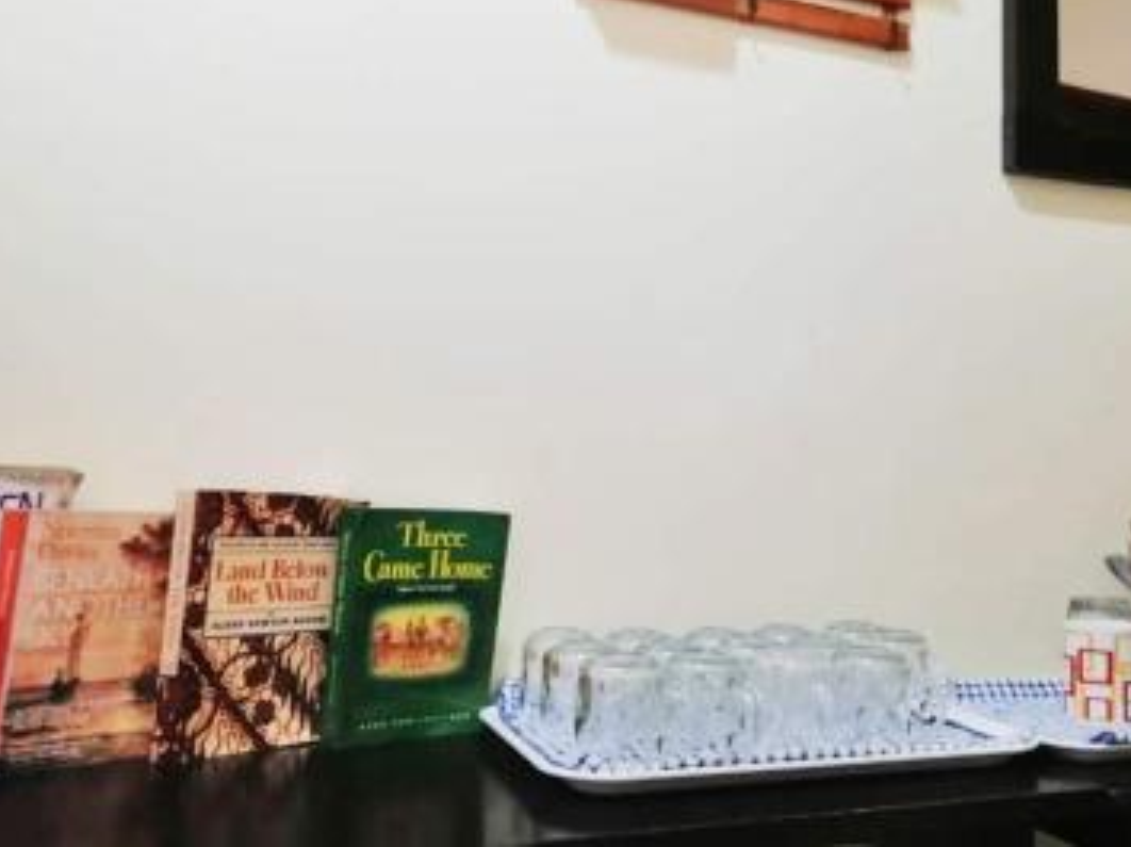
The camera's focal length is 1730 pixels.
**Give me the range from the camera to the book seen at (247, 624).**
1.24 meters

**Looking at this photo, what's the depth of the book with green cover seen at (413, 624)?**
1.28 meters

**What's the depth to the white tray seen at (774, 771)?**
1.17 meters

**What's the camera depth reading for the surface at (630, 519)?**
1.44 meters

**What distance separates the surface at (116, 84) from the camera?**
1.32 meters

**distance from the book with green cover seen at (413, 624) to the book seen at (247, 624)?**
0.12 meters

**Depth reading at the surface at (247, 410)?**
1.33 meters

